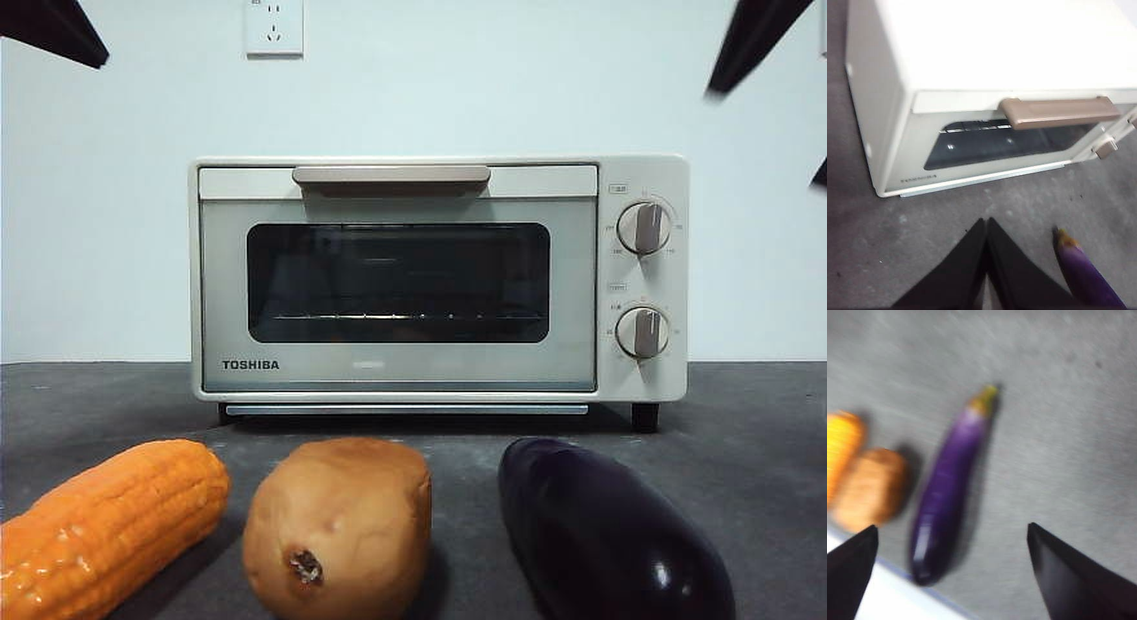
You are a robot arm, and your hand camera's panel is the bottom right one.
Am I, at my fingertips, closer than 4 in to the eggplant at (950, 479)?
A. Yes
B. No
B
